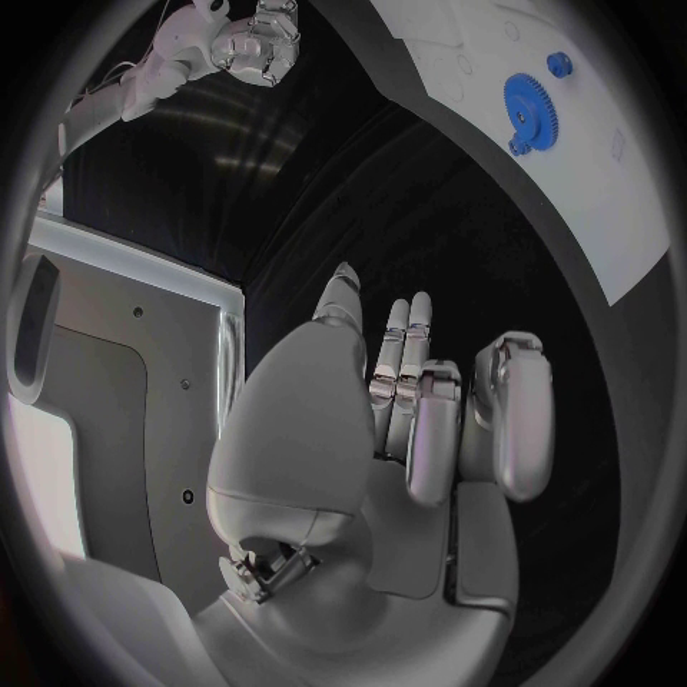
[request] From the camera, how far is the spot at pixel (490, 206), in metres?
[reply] 0.411 m
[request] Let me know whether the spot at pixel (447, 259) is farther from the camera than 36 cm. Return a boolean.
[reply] true
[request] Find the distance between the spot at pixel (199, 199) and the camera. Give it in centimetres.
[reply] 91.0 cm
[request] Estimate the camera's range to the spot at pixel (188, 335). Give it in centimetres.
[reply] 112.7 cm
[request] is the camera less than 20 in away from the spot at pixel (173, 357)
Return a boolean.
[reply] false
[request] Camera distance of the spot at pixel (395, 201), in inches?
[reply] 24.9 in
